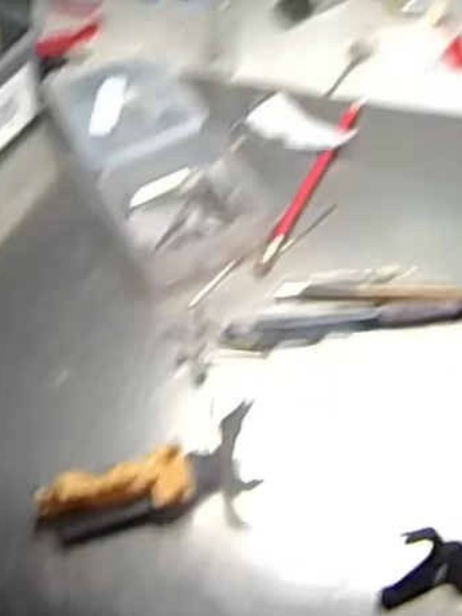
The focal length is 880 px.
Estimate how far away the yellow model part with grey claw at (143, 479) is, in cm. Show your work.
Opposite edges: (35, 527), (236, 446)
Physical size across the line of sight ≈ 10.1 cm
Apparent size = √((236 - 35)² + (527 - 446)²) = 217 px
Depth = focal length · physical size / apparent size = 880 · 10.1 / 217 = 41.0 cm
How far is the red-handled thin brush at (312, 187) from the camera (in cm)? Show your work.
Opposite edges: (360, 102), (259, 271)
Physical size across the line of sight ≈ 11.5 cm
Apparent size = √((360 - 259)² + (271 - 102)²) = 197 px
Depth = focal length · physical size / apparent size = 880 · 11.5 / 197 = 51.4 cm
